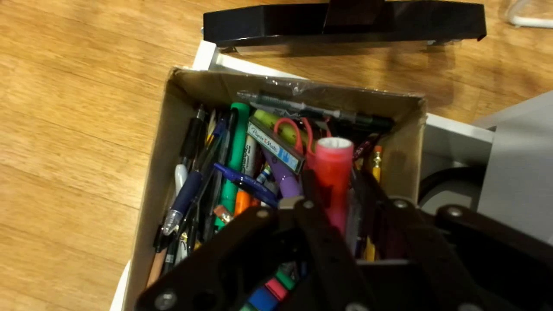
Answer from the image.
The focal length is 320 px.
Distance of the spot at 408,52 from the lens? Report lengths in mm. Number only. 817
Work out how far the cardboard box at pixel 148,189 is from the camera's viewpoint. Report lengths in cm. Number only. 24.0
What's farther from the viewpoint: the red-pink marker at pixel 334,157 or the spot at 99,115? spot at 99,115
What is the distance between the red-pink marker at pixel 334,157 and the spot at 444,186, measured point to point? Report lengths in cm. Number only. 34.6
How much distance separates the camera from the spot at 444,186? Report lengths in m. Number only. 0.433
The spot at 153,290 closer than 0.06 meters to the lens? no
